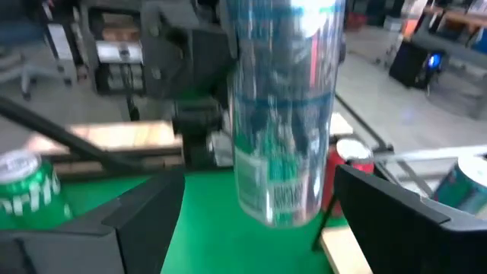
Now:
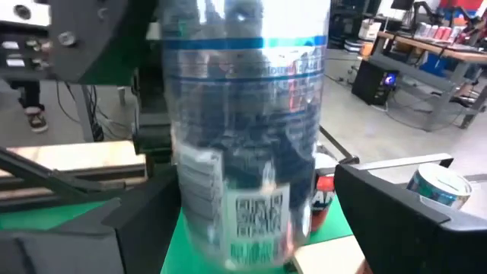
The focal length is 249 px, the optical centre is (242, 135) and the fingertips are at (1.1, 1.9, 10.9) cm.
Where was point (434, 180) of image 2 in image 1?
[474, 175]
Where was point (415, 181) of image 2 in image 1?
[453, 174]
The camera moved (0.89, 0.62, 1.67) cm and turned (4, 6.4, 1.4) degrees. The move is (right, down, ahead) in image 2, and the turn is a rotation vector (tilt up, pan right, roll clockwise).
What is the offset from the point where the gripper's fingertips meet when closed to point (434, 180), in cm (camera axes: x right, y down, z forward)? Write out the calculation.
In image 1: (474, 175)
Lens distortion: small
With the camera's turn undone = (474, 175) rotated by (-4, -6.4, -1.4) degrees = (430, 184)
Disparity in x = 430 - 434 = -4 px, too small to triangulate
Depth ≈ 27.1 cm
Right of the camera ≈ 21.3 cm
Down from the camera ≈ 5.1 cm
From the fingertips = (right, down, depth) - fingertips = (21.3, 5.1, 27.1) - (1.1, 1.9, 10.9) = (20.2, 3.2, 16.2) cm
Would closing now pinch that exact spot? no
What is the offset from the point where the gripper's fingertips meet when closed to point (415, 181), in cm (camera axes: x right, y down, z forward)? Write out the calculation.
In image 1: (453, 174)
Lens distortion: small
With the camera's turn undone = (453, 174) rotated by (-4, -6.4, -1.4) degrees = (412, 184)
Disparity in x = 412 - 415 = -3 px, too small to triangulate
Depth ≈ 28.6 cm
Right of the camera ≈ 20.2 cm
Down from the camera ≈ 5.4 cm
From the fingertips = (right, down, depth) - fingertips = (20.2, 5.4, 28.6) - (1.1, 1.9, 10.9) = (19.1, 3.5, 17.7) cm
Would closing now pinch that exact spot? no
